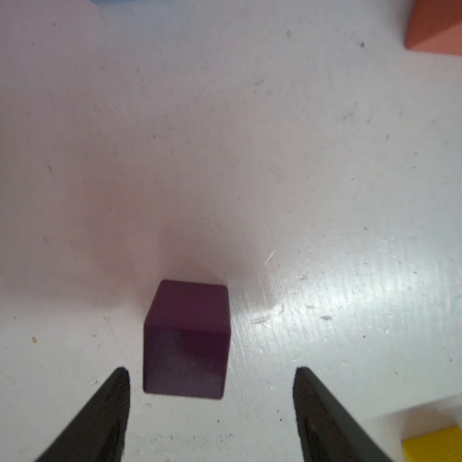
1. If the photo is flipped horizontally, on which side of the yellow cube at <443, 451> would the small dark-purple wooden cube at <187, 326> appear: right or left?
Right.
2. Which has fewer pixel columns between it and the image's left edge: the small dark-purple wooden cube at <187, 326> or the yellow cube at <443, 451>?
The small dark-purple wooden cube.
